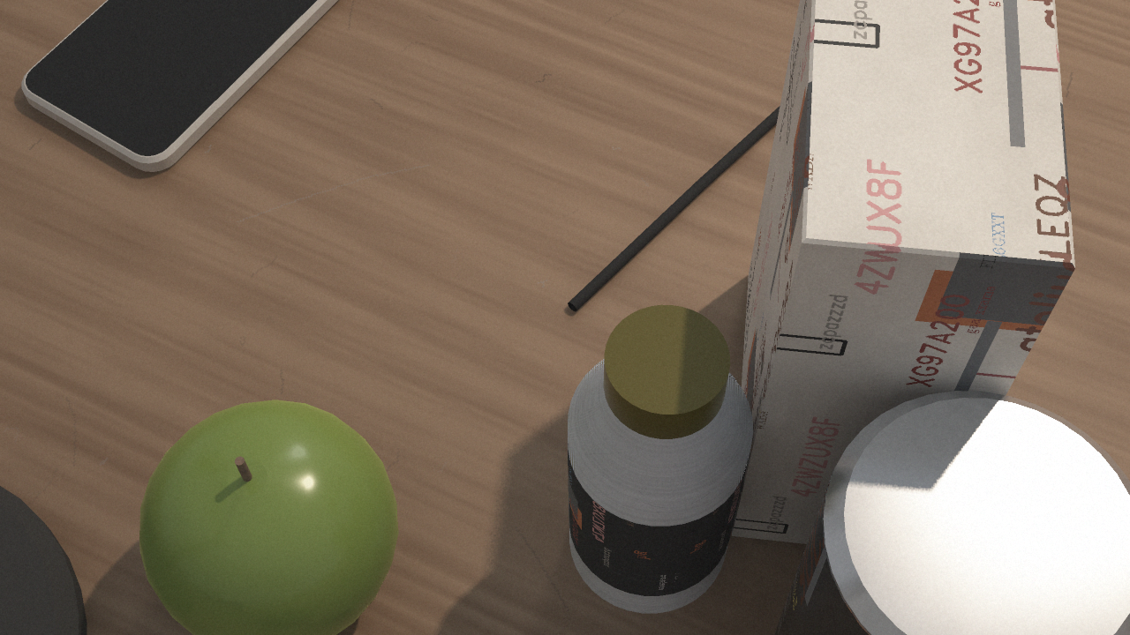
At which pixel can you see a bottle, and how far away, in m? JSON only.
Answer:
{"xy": [656, 461], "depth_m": 0.348}

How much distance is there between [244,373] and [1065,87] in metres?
0.312

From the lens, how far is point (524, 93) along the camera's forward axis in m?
0.526

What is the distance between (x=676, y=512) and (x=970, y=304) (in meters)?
0.093

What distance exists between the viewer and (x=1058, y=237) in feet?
0.973

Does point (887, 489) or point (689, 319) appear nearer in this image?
point (887, 489)

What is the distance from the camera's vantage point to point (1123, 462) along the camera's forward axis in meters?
0.447

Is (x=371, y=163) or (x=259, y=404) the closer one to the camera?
(x=259, y=404)

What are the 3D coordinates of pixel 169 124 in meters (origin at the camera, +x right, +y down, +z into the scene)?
(-0.141, -0.069, 0.509)

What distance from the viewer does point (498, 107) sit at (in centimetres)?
52.2

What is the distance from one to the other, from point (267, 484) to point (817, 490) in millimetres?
151

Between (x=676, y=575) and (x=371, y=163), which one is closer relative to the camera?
(x=676, y=575)

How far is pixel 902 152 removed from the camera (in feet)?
1.012

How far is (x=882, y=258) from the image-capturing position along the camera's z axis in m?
0.299

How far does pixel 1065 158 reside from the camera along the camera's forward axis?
0.308 metres

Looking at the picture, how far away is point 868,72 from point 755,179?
0.606ft

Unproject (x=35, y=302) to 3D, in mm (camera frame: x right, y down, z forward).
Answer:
(-178, -5, 481)

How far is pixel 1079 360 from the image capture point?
466mm
